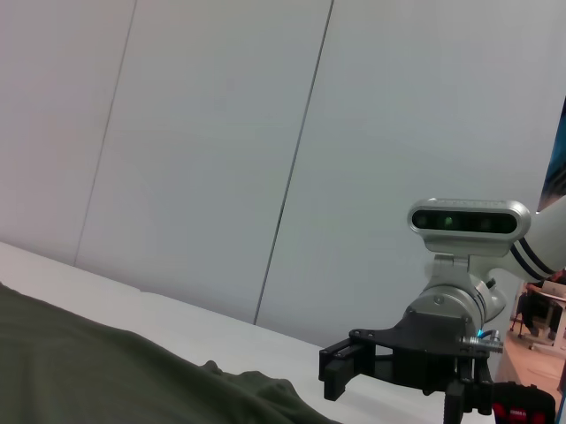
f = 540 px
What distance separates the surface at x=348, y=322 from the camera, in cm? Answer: 88.3 centimeters
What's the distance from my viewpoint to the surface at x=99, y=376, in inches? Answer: 19.8 inches
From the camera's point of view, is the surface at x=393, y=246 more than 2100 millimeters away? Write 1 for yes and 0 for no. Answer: 0
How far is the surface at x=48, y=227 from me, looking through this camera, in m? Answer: 1.077 meters
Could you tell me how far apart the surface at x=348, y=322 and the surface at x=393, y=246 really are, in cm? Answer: 14.6 centimeters
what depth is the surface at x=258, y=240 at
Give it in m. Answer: 0.942 meters
